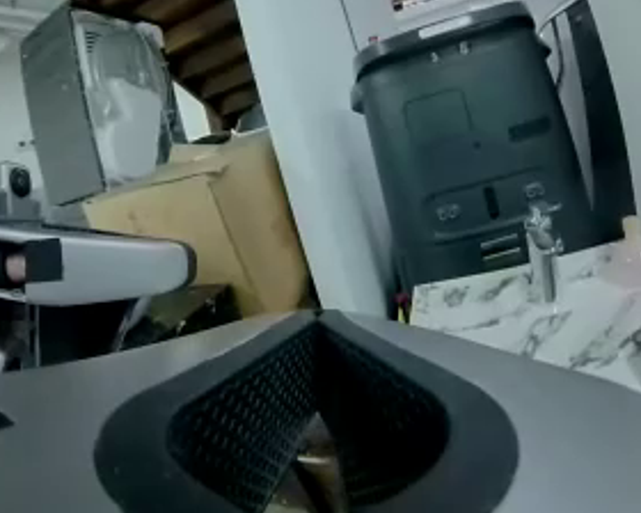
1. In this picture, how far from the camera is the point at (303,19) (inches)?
37.4 inches
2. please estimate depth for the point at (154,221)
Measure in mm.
821 millimetres
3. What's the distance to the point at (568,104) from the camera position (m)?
0.984 metres
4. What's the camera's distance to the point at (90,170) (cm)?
124.6 centimetres
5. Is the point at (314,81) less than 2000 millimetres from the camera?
Yes
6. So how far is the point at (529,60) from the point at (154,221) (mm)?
1045 millimetres
